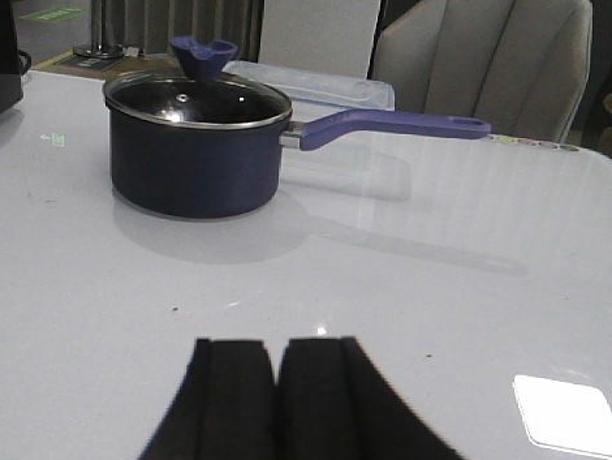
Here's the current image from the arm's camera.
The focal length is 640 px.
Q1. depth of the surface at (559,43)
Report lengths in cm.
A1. ~144.2 centimetres

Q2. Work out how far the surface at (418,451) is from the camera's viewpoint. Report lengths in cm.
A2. ~8.4 centimetres

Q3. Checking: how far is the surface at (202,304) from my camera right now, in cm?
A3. ~44.8 centimetres

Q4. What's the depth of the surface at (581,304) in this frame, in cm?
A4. ~52.4 centimetres

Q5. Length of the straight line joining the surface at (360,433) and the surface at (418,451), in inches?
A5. ~0.3 inches

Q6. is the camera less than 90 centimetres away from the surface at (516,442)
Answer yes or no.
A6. yes

